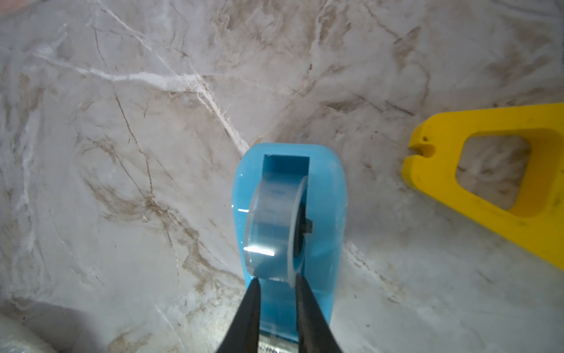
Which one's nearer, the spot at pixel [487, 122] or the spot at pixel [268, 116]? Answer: the spot at pixel [487, 122]
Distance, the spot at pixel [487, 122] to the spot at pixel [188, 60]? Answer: approximately 0.189 m
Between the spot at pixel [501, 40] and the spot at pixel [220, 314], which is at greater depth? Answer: the spot at pixel [220, 314]
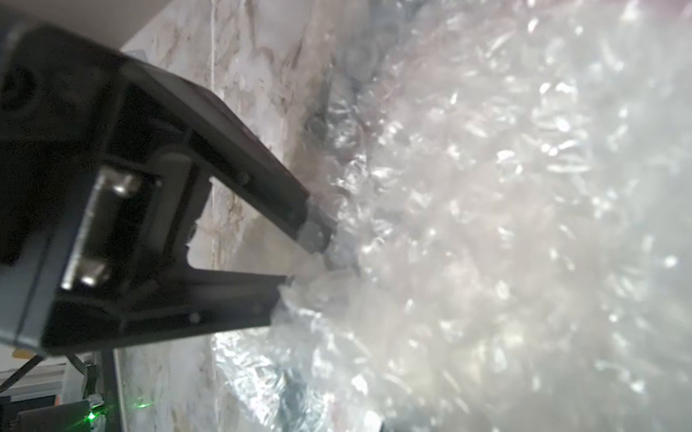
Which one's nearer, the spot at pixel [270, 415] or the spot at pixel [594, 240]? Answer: the spot at pixel [594, 240]
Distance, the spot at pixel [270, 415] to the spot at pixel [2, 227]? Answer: approximately 0.125 m
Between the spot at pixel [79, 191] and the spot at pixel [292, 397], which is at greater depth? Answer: the spot at pixel [292, 397]
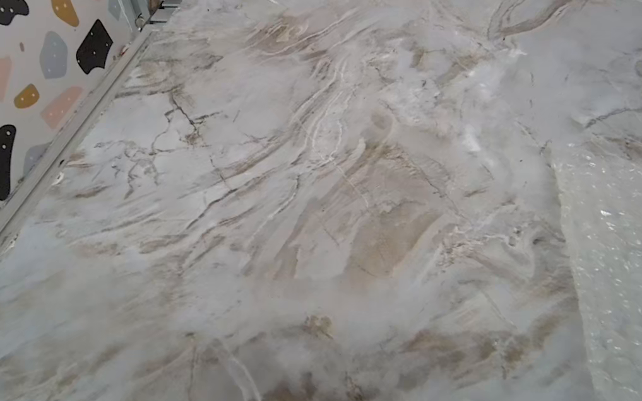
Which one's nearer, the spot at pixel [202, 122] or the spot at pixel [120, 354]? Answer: the spot at pixel [120, 354]
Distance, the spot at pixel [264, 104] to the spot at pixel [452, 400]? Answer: approximately 0.203 m
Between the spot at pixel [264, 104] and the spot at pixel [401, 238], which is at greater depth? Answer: the spot at pixel [264, 104]
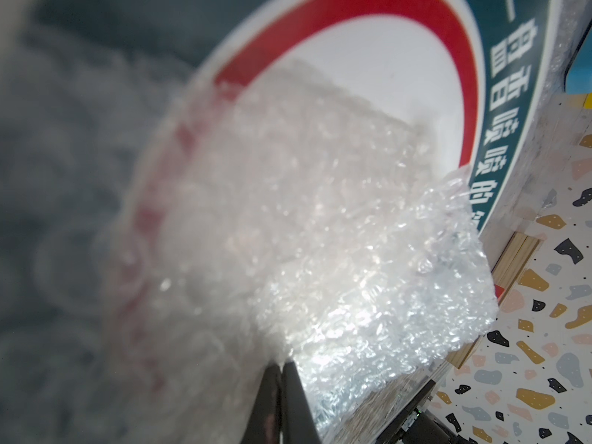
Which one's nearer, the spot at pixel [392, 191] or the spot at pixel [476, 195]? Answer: the spot at pixel [392, 191]
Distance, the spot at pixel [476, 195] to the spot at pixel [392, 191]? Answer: approximately 0.121 m
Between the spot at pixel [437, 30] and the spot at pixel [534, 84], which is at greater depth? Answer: the spot at pixel [534, 84]
